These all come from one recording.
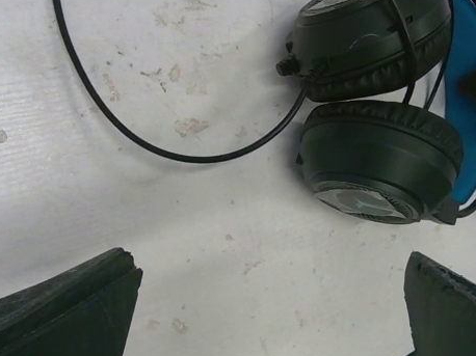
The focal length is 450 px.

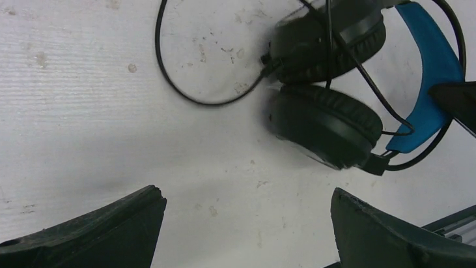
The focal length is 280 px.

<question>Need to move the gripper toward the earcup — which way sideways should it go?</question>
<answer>right</answer>
